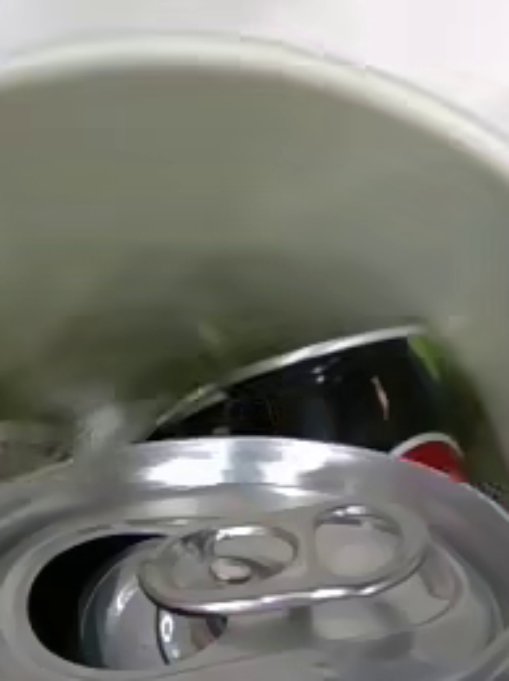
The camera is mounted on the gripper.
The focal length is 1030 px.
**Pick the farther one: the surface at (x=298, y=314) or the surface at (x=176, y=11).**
The surface at (x=176, y=11).

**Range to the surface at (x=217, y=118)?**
About 8 in.

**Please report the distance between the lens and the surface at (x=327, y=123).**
About 8 in.

